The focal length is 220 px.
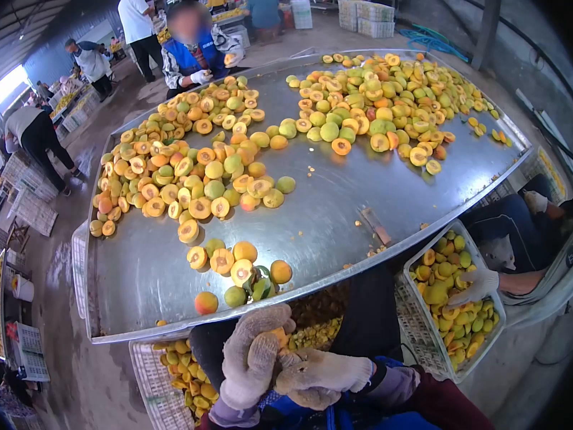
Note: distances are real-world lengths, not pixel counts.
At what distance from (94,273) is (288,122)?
919 mm

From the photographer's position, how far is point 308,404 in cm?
19.3

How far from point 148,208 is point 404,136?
0.95m

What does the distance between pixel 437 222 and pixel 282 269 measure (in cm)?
44.6

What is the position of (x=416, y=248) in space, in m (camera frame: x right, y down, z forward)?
(0.432, 0.111, 0.633)

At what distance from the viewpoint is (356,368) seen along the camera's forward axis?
226 millimetres

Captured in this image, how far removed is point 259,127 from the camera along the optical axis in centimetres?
82.9

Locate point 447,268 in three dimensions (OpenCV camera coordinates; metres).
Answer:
(0.599, 0.195, 0.636)

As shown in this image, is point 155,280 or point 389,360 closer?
point 389,360

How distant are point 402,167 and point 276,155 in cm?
47.6

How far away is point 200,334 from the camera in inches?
16.63

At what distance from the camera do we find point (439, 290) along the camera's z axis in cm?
60.8

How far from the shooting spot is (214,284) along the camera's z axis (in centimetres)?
54.5

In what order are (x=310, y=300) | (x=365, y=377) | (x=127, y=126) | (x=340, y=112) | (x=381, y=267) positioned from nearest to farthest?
1. (x=365, y=377)
2. (x=381, y=267)
3. (x=340, y=112)
4. (x=310, y=300)
5. (x=127, y=126)

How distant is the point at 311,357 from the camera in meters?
0.24

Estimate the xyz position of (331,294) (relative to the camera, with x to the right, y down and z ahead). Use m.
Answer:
(0.178, 0.310, 0.815)

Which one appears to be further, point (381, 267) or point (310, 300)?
point (310, 300)

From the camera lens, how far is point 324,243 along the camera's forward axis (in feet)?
1.88

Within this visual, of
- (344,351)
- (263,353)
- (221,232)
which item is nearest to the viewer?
(263,353)

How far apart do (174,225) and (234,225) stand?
0.22m

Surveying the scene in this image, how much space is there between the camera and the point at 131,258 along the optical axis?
59.9 centimetres

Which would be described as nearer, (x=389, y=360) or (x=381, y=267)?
(x=389, y=360)

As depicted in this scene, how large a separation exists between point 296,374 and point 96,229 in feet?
2.81
